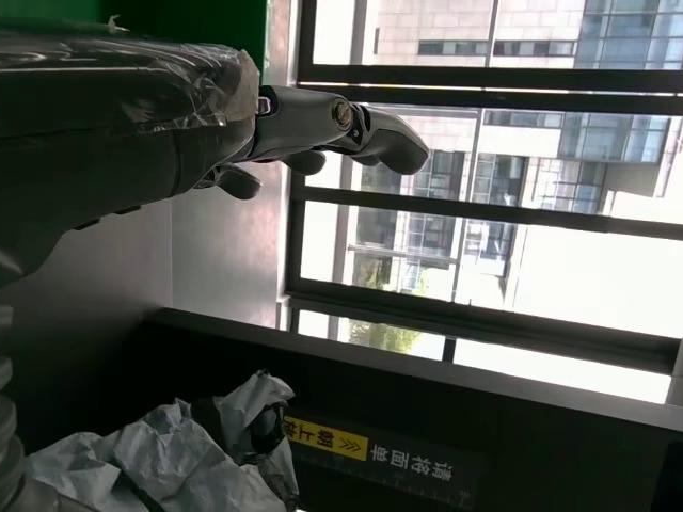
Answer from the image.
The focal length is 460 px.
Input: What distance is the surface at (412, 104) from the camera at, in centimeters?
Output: 262.6 cm
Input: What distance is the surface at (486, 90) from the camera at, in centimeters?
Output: 250.4 cm
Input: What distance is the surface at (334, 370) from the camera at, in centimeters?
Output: 38.4 cm
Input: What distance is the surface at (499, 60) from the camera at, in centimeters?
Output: 247.4 cm
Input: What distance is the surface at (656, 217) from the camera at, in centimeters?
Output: 238.4 cm
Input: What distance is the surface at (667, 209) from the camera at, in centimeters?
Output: 236.5 cm
